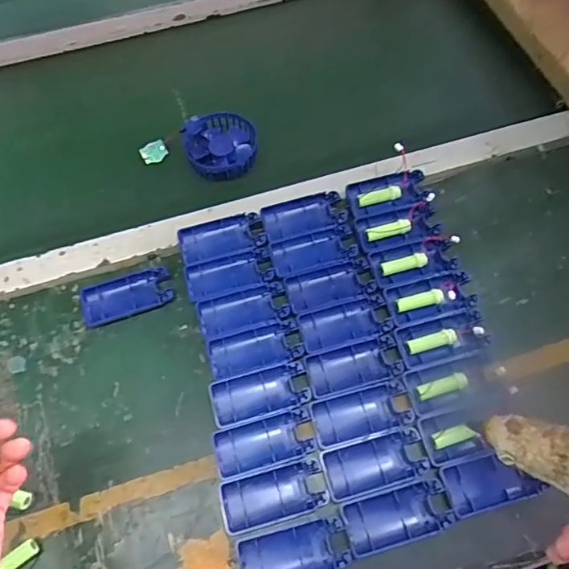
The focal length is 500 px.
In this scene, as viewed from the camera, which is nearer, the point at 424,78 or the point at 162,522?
the point at 162,522

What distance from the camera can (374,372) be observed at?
1.643 ft

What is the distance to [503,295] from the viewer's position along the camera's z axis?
0.549 metres

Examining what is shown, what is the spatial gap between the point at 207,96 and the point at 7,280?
1.998ft

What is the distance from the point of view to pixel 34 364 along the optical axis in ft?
1.701

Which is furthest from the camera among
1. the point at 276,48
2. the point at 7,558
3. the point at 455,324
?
the point at 276,48

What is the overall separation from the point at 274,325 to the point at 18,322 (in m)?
0.274

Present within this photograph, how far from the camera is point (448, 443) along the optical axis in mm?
462

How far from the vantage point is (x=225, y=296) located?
1.776 ft

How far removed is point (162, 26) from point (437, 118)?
0.453m

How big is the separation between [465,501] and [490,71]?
0.549 metres

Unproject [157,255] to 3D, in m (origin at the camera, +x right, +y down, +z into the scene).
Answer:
(-0.143, -0.032, 0.570)

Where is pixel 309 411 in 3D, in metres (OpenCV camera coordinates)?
(0.023, 0.121, 0.482)

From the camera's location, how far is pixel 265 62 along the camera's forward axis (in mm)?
1001

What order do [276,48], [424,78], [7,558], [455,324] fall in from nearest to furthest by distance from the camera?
1. [7,558]
2. [455,324]
3. [424,78]
4. [276,48]

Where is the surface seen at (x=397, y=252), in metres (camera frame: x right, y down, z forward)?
(0.124, -0.035, 0.552)

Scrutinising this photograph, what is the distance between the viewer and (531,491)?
45.0 cm

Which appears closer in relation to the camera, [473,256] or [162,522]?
[162,522]

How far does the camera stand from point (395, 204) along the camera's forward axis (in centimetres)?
57.8

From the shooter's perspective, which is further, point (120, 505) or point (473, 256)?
point (473, 256)

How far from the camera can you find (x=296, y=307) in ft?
1.736

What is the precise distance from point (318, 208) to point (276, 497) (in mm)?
310

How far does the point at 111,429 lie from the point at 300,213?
1.002 ft
